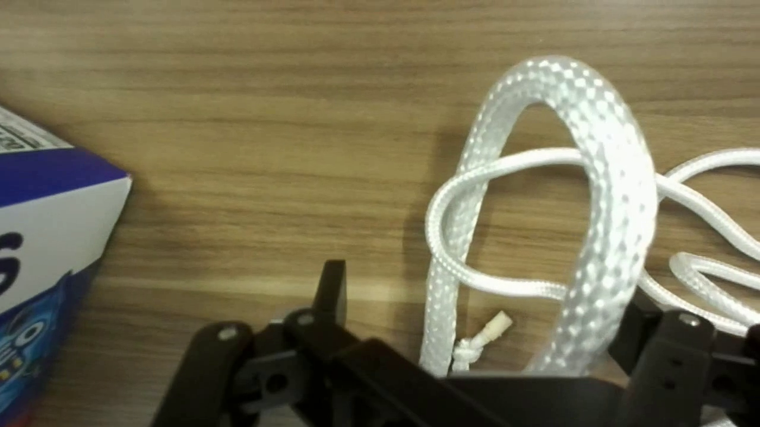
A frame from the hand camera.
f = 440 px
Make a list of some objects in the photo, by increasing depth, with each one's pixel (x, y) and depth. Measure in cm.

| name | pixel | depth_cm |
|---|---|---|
| white braided rope | [627, 191] | 10.1 |
| blue and white box | [61, 203] | 14.8 |

